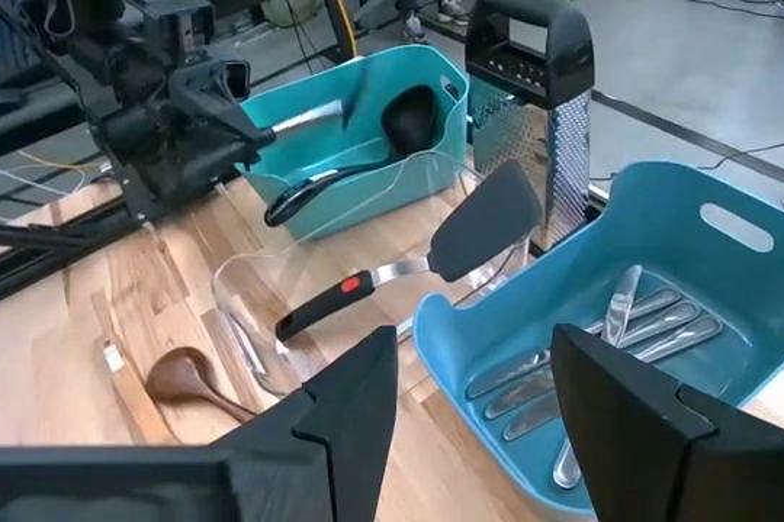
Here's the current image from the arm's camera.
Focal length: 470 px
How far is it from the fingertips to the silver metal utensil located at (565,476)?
29.3 cm

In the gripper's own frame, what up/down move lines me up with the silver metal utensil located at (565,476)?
21.8 cm down

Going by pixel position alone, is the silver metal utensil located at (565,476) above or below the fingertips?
below

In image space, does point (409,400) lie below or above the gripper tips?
below

